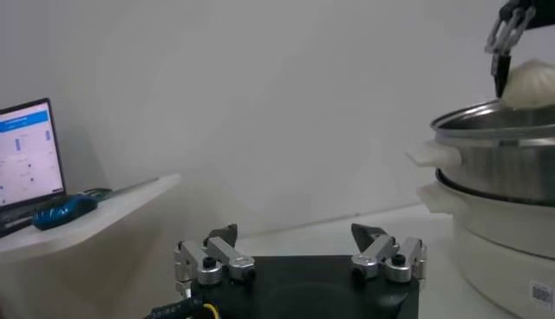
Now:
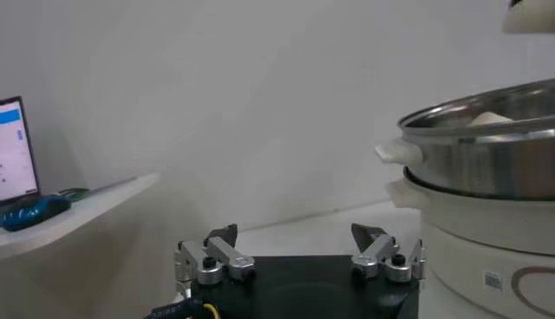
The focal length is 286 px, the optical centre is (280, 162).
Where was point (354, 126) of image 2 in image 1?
[377, 128]
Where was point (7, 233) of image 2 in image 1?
[39, 232]
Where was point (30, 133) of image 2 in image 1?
[57, 133]
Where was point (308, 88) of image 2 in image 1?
[331, 90]
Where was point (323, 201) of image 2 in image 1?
[344, 204]
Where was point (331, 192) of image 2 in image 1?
[353, 196]
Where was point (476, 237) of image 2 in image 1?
[522, 245]
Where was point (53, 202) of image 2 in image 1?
[81, 201]
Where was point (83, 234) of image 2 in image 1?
[105, 233]
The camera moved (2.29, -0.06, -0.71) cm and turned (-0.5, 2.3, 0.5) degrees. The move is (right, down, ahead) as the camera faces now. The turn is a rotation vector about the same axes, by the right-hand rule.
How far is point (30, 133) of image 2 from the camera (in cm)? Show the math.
In image 1: (57, 133)
Lens distortion: small
Corrected for the turn = (57, 133) rotated by (0.5, -2.3, -0.5) degrees = (37, 132)
Parallax in x = 37 - 30 = 7 px, too small to triangulate
Depth by eye ≈ 72.7 cm
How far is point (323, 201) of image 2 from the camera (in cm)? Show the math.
In image 1: (344, 204)
Lens distortion: small
Corrected for the turn = (344, 204) rotated by (0.5, -2.3, -0.5) degrees = (332, 201)
Parallax in x = 332 - 323 = 9 px, too small to triangulate
Depth by eye ≈ 70.8 cm
